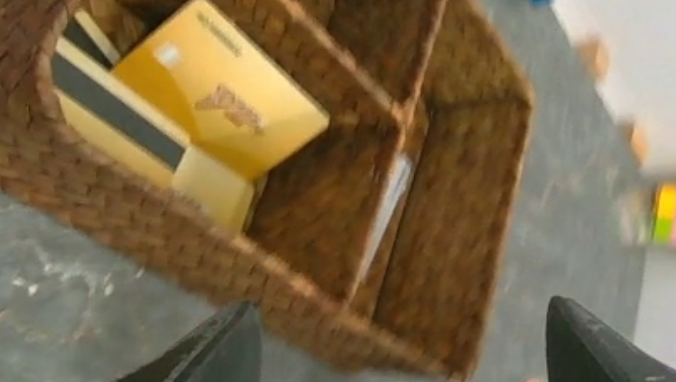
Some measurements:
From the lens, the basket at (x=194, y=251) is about 27.7 centimeters away.
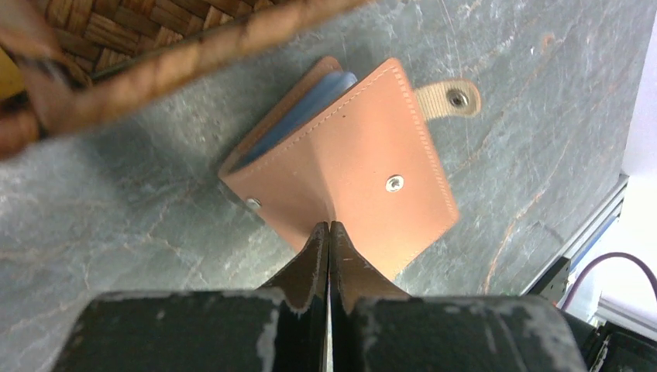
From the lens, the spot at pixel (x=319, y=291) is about 8.0 centimeters away.
